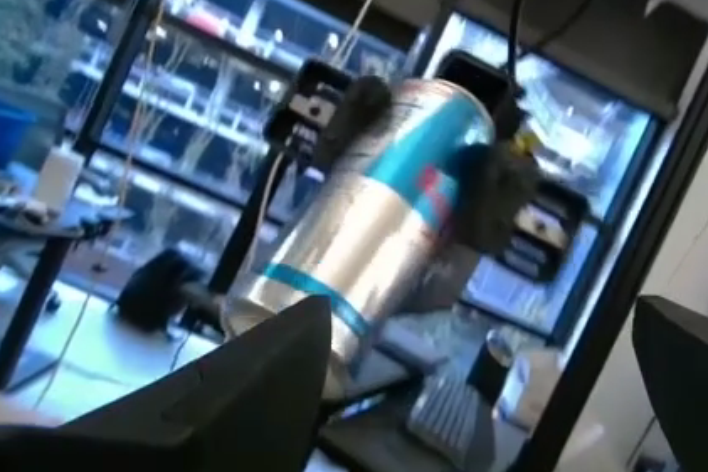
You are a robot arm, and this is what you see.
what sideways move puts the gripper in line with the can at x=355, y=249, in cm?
3.6 cm to the left
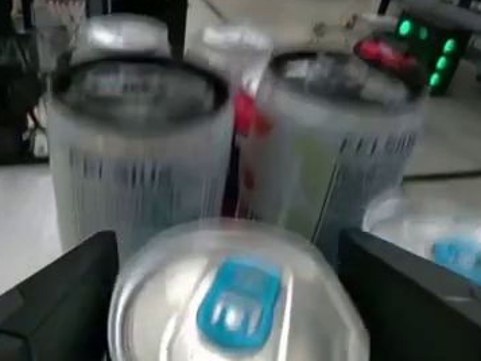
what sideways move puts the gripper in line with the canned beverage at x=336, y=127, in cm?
3.4 cm to the right
